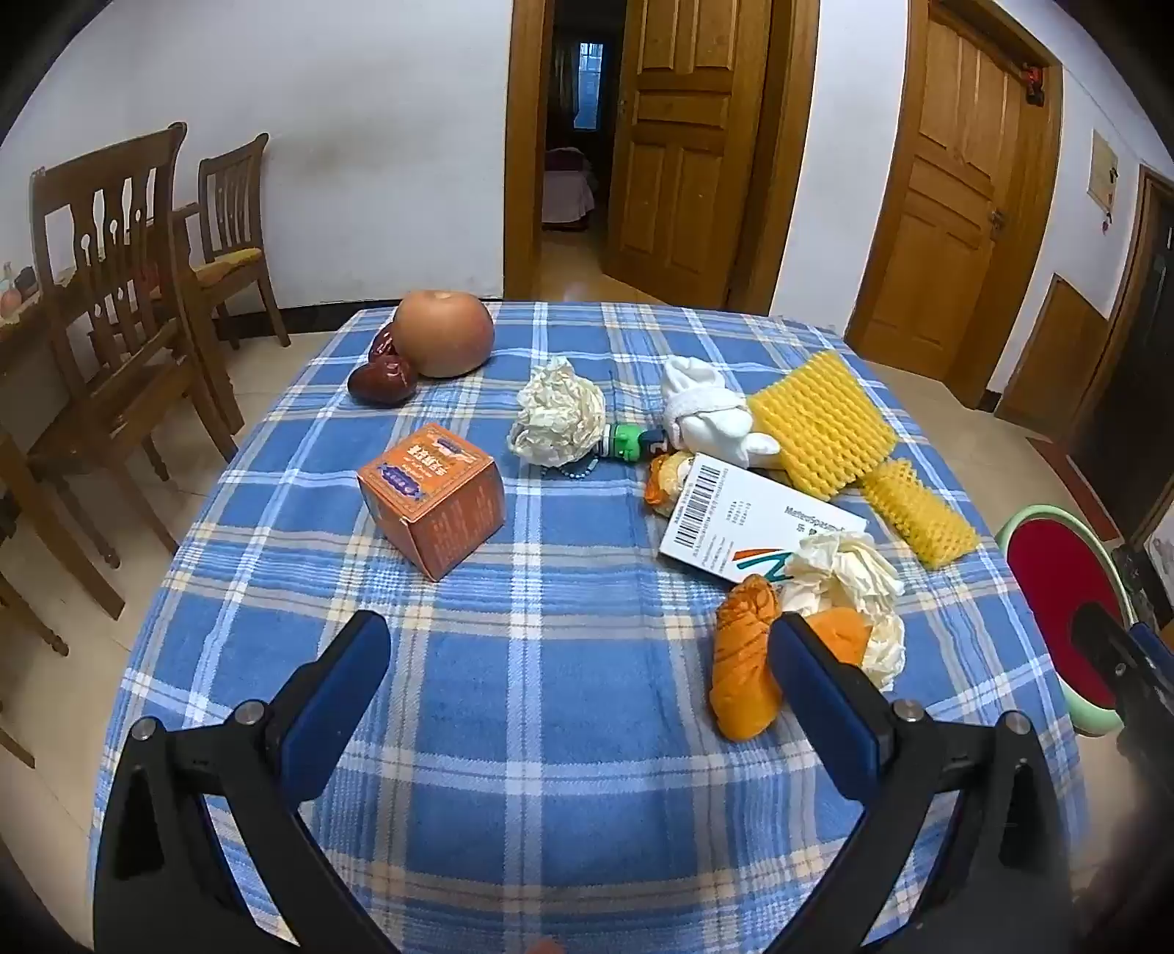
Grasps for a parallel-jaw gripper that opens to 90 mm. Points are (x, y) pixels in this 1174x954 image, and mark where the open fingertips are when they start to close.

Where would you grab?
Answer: [[352, 495], [470, 589]]

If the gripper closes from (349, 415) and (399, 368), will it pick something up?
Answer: No

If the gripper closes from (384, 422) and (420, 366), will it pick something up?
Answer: No

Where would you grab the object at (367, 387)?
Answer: [[338, 393], [425, 396]]

